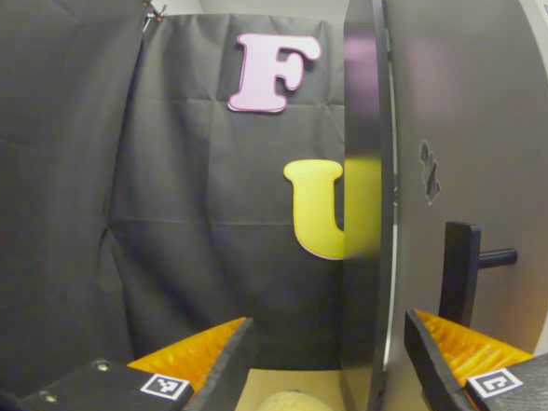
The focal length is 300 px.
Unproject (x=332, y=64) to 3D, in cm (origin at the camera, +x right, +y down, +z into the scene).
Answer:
(12.7, -37.2, 61.3)

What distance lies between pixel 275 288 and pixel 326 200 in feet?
0.77

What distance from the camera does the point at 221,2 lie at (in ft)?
7.19

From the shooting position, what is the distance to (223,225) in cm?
60.0

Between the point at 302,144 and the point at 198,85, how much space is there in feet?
0.94

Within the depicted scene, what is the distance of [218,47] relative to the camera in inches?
24.25

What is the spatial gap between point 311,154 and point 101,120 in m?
0.49

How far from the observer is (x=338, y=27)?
2.038ft

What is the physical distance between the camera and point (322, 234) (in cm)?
59.9

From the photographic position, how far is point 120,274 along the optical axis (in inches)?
24.56

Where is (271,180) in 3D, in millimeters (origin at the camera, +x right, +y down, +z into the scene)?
(-5, -57, 599)

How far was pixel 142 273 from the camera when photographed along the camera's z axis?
0.61 m

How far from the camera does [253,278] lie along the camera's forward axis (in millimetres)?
601

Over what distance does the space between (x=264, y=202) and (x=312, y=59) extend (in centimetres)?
39.1

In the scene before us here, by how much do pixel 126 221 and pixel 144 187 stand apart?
0.10 metres

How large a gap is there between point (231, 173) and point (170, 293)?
0.33 metres

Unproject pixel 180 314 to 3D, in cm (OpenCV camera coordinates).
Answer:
(-21.7, 27.9, 60.9)

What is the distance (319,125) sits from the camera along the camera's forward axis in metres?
0.60
